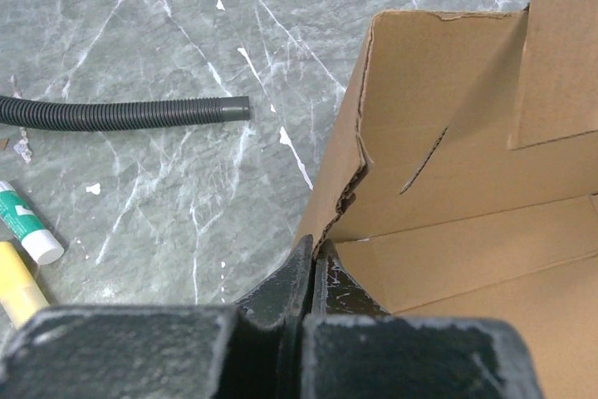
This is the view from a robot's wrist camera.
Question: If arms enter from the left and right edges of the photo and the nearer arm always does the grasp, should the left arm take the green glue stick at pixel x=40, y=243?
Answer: yes

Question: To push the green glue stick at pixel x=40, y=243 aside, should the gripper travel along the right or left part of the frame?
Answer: left

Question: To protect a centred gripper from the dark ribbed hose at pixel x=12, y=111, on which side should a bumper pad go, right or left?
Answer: left

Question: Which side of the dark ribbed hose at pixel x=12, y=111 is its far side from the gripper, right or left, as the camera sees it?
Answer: left

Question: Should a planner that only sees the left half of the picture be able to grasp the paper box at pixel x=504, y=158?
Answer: no

